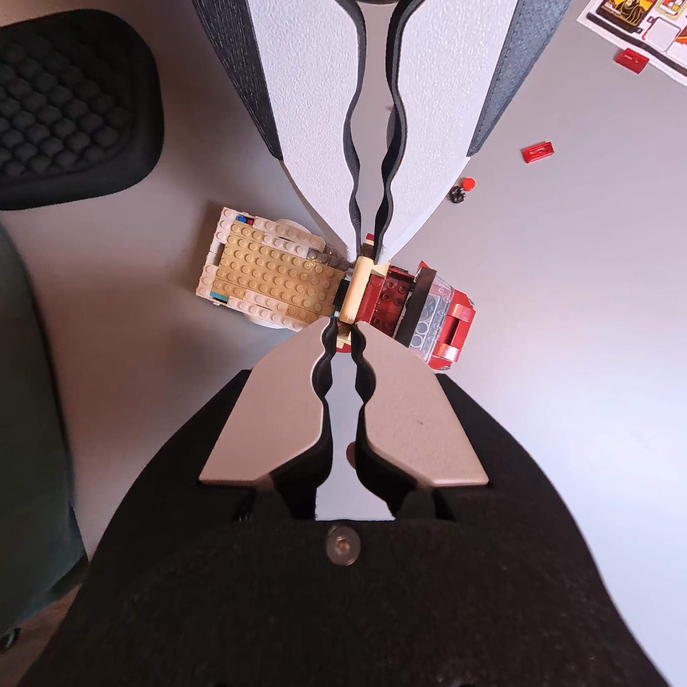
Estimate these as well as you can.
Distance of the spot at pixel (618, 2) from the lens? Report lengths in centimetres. 18.5 centimetres.
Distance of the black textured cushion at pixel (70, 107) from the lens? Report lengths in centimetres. 20.8 centimetres.
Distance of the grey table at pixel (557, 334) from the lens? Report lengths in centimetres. 19.5 centimetres.
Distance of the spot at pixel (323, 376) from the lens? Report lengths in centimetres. 10.5 centimetres.
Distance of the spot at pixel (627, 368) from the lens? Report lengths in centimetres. 19.1 centimetres.
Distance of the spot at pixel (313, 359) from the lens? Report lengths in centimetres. 10.1 centimetres.
